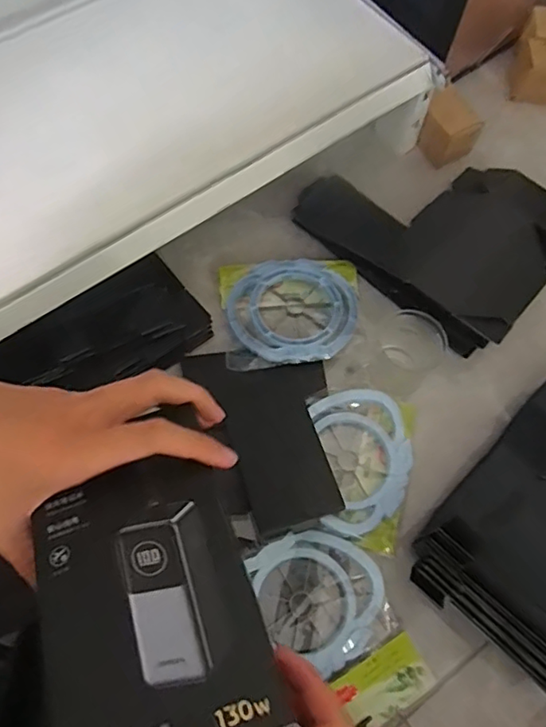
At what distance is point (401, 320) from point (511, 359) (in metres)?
0.169

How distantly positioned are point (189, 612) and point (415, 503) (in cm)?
46.3

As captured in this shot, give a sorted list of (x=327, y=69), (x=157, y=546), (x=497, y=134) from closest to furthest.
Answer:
(x=157, y=546), (x=327, y=69), (x=497, y=134)

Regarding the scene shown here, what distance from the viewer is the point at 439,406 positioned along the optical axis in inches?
28.31

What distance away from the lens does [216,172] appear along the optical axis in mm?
639

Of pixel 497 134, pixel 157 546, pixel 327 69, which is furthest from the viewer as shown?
pixel 497 134

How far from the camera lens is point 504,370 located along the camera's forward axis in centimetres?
73.7

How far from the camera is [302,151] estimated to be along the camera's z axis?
0.680 m

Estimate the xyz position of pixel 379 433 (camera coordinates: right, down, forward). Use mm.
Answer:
(128, 85, 677)

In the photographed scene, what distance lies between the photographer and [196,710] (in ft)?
0.758

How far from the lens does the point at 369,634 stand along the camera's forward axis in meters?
0.582

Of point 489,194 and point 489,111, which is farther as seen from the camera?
point 489,111

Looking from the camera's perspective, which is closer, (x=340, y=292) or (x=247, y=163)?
(x=247, y=163)

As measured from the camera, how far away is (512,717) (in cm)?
60.3

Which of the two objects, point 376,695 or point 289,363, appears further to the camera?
point 289,363

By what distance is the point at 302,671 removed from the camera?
0.277m

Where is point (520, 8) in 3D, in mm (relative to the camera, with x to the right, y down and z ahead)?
(422, -604, 984)

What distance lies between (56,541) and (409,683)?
0.456 meters

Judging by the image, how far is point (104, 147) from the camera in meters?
0.647

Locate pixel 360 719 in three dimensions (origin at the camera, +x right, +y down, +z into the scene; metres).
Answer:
(0.088, 0.358, 0.557)

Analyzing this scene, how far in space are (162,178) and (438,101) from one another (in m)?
0.451

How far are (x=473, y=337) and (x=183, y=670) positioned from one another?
1.896ft

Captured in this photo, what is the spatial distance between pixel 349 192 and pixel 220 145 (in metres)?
0.214
